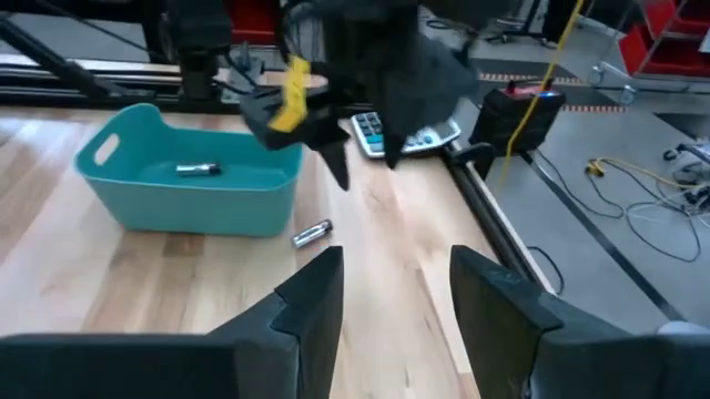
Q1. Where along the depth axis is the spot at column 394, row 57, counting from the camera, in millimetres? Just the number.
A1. 219

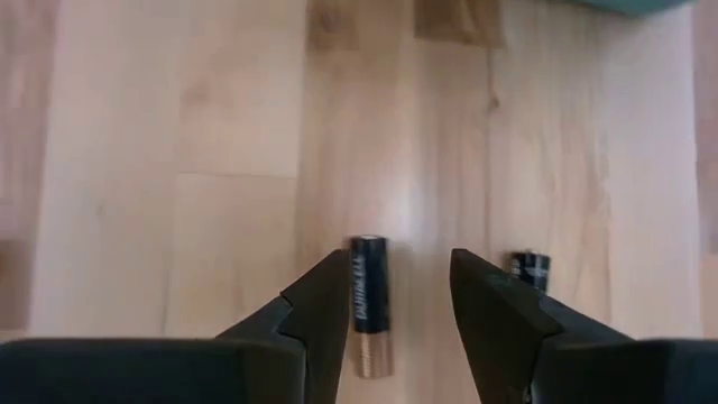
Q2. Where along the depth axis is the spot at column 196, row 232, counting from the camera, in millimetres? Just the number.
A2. 129

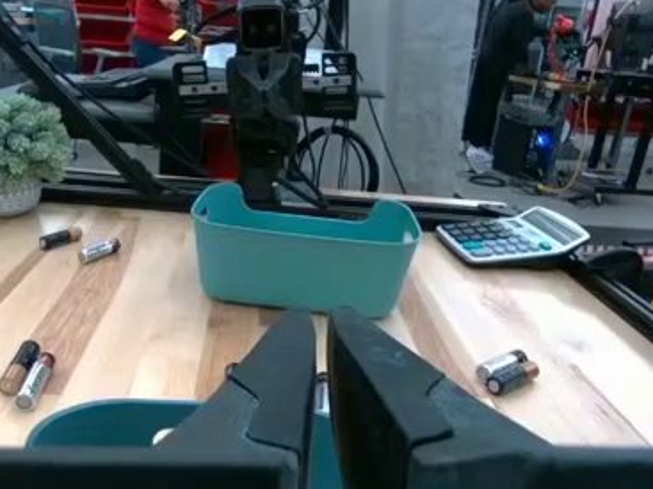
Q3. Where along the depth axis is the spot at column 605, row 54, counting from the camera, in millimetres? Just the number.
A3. 4382

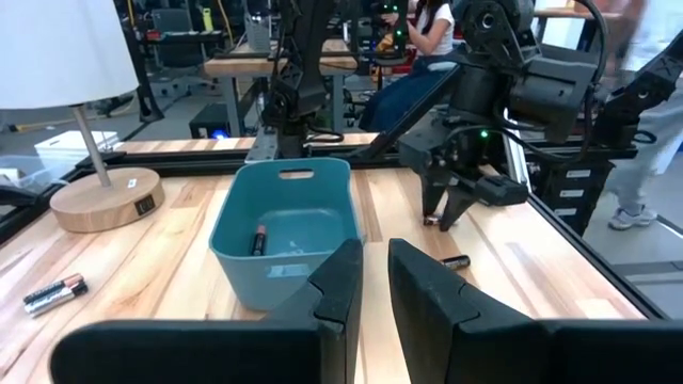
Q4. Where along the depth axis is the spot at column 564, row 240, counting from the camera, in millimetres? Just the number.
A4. 454

